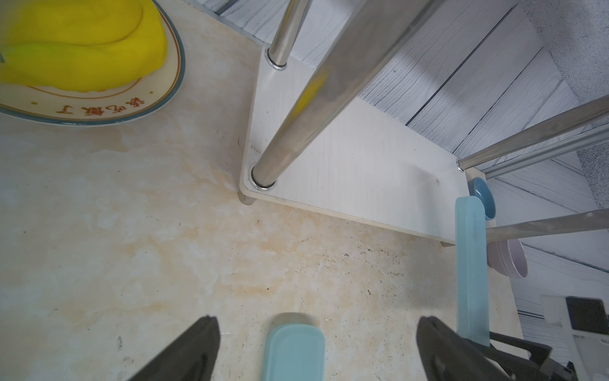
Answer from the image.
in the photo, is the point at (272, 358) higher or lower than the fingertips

lower

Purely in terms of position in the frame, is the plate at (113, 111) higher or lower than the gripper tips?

higher

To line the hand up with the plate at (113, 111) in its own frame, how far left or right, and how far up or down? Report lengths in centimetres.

left by 19.7 centimetres and up by 6.8 centimetres

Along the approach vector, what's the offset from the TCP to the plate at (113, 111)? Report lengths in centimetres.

about 16.4 centimetres

